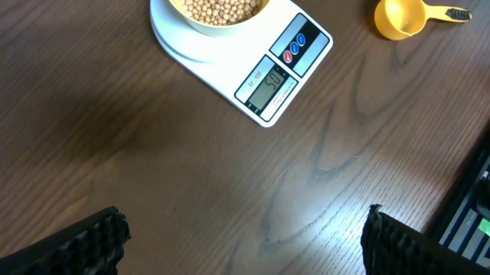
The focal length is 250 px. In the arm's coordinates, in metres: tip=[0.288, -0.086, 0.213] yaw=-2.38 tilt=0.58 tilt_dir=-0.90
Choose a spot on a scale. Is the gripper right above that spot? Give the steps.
Scale: pixel (256, 64)
Going straight down, the gripper lands at: (236, 185)
Offset right in the picture ≈ 0.022 m
Offset up in the picture ≈ 0.149 m
Picture right, in the arm's axes = (cos(yaw), sin(yaw)) = (cos(-2.38), sin(-2.38)) = (-0.724, -0.690)
Picture up, in the arm's axes = (-sin(yaw), cos(yaw)) = (0.690, -0.724)
Move = offset right × picture right + offset up × picture up = 0.022 × (-0.724, -0.690) + 0.149 × (0.690, -0.724) = (0.087, -0.123) m
Target = tip + move = (0.288, -0.086) + (0.087, -0.123) = (0.375, -0.209) m
Distance to move = √(0.087² + (-0.123)²) = 0.151 m
Lined up (within 0.02 m)? 0.151 ≥ 0.02, so no
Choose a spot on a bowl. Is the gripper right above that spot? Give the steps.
Bowl: pixel (213, 30)
Going straight down, the gripper lands at: (236, 185)
Offset right in the picture ≈ -0.027 m
Offset up in the picture ≈ 0.164 m
Picture right, in the arm's axes = (cos(yaw), sin(yaw)) = (cos(-2.38), sin(-2.38)) = (-0.724, -0.690)
Picture up, in the arm's axes = (-sin(yaw), cos(yaw)) = (0.690, -0.724)
Move = offset right × picture right + offset up × picture up = -0.027 × (-0.724, -0.690) + 0.164 × (0.690, -0.724) = (0.133, -0.100) m
Target = tip + move = (0.288, -0.086) + (0.133, -0.100) = (0.421, -0.186) m
Distance to move = √(0.133² + (-0.100)²) = 0.166 m
Lined up (within 0.02 m)? 0.166 ≥ 0.02, so no
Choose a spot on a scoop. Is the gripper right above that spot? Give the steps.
Scoop: pixel (402, 15)
Going straight down, the gripper lands at: (236, 185)
Offset right in the picture ≈ 0.224 m
Offset up in the picture ≈ 0.230 m
Picture right, in the arm's axes = (cos(yaw), sin(yaw)) = (cos(-2.38), sin(-2.38)) = (-0.724, -0.690)
Picture up, in the arm's axes = (-sin(yaw), cos(yaw)) = (0.690, -0.724)
Move = offset right × picture right + offset up × picture up = 0.224 × (-0.724, -0.690) + 0.230 × (0.690, -0.724) = (-0.003, -0.321) m
Target = tip + move = (0.288, -0.086) + (-0.003, -0.321) = (0.285, -0.407) m
Distance to move = √((-0.003)² + (-0.321)²) = 0.321 m
Lined up (within 0.02 m)? 0.321 ≥ 0.02, so no
